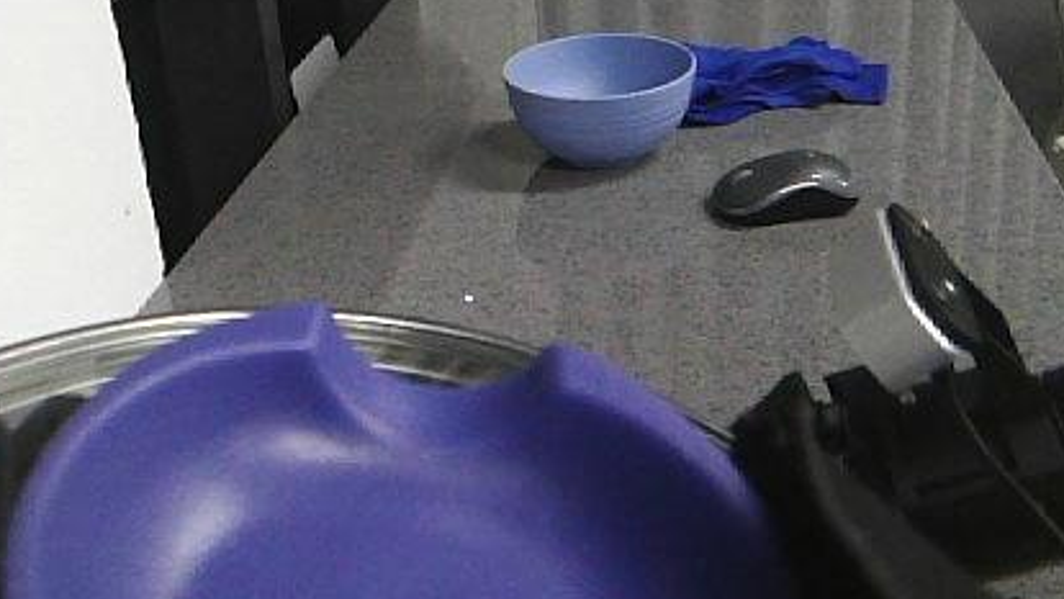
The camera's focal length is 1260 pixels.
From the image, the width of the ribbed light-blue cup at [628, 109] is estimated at 12.8cm.
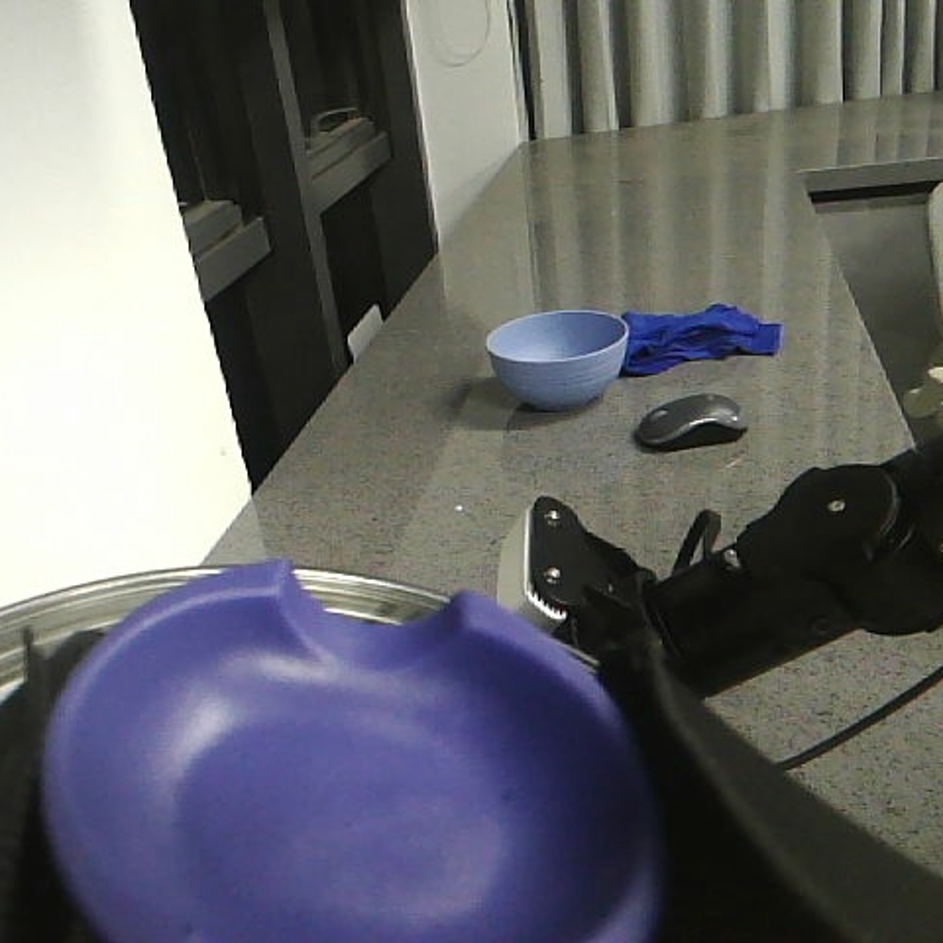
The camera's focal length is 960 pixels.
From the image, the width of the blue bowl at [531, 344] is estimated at 12.7cm.
